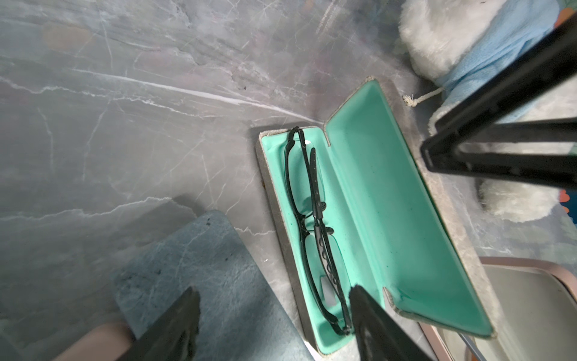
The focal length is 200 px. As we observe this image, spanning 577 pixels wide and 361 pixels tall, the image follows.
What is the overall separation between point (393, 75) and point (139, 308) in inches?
14.08

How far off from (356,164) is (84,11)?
253 mm

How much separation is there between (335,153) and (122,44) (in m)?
0.200

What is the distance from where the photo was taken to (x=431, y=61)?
9.97 inches

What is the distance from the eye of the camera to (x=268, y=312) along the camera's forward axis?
117 millimetres

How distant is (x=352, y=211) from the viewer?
174 mm

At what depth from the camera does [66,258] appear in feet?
0.393

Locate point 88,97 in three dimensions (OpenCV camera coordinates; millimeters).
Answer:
(-142, -57, 148)

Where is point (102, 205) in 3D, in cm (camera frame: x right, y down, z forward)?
(-11.9, 1.6, 13.3)

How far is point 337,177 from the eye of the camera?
177 millimetres

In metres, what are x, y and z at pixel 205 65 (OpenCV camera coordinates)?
(-0.072, -0.100, 0.189)

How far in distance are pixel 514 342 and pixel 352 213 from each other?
0.201 m

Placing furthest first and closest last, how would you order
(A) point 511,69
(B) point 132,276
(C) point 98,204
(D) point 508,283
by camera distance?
(D) point 508,283 > (C) point 98,204 > (B) point 132,276 > (A) point 511,69

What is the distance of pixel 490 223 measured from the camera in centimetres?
27.0

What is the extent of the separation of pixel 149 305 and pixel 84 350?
0.029m

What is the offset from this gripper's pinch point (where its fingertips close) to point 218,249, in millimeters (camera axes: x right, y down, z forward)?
(-37, -13, 22)

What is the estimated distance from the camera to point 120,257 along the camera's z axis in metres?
0.128

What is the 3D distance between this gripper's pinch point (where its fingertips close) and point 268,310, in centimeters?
3.1

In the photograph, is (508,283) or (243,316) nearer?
(243,316)

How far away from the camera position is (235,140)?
0.178 metres

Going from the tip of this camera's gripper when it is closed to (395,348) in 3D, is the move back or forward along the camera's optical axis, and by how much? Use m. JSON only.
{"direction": "back", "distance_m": 0.034}

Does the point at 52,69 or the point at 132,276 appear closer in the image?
the point at 132,276

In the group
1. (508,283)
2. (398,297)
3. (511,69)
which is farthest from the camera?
(508,283)

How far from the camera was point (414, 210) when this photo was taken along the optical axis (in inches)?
5.08

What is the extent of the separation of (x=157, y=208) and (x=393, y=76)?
0.327m

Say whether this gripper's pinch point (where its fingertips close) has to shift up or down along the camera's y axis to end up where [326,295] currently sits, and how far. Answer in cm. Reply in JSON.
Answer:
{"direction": "down", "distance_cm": 3.4}

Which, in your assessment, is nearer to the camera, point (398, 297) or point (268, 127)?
point (398, 297)
